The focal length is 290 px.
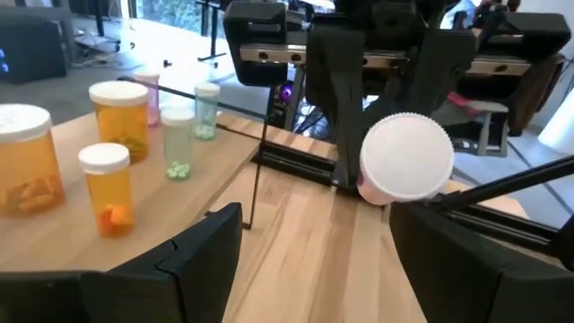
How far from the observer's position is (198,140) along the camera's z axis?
33.1cm

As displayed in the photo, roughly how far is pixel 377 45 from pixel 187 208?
0.183 m

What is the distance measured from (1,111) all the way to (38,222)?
75 millimetres

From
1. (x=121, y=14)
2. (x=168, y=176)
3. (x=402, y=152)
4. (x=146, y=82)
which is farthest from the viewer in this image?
(x=121, y=14)

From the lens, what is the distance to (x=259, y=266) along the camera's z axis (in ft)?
1.250

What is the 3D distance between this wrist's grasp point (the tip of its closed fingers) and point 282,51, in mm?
110

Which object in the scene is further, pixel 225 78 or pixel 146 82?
pixel 225 78

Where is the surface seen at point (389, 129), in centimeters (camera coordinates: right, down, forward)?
(3.3, -1.2, 9.7)

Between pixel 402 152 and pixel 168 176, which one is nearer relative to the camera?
pixel 402 152

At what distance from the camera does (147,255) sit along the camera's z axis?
67 millimetres

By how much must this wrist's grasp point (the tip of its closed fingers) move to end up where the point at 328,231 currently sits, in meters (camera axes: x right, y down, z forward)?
(0.052, 0.087, 0.355)

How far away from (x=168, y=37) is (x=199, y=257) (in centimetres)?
521.8

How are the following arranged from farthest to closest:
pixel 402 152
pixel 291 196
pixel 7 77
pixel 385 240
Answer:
pixel 7 77 → pixel 291 196 → pixel 385 240 → pixel 402 152

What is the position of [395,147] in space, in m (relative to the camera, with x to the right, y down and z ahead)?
(0.035, -0.006, 0.096)

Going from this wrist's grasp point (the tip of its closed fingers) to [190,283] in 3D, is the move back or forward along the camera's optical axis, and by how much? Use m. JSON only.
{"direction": "back", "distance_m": 0.045}

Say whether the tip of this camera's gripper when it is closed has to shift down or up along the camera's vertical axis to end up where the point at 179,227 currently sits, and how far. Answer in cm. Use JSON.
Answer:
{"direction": "down", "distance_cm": 2.8}

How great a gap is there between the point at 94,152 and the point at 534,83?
0.889 feet

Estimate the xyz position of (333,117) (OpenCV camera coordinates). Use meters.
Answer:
(0.025, -0.027, 0.165)

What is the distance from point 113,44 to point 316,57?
438.3 cm

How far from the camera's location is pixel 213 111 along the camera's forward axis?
0.323 meters

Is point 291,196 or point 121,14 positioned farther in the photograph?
point 121,14

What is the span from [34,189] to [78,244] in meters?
0.048

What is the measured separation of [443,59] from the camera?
0.154 meters

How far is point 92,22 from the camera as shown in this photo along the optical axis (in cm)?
375.2

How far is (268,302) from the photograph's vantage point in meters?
0.338

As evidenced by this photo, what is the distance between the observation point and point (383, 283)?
394mm

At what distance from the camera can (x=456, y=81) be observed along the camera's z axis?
159mm
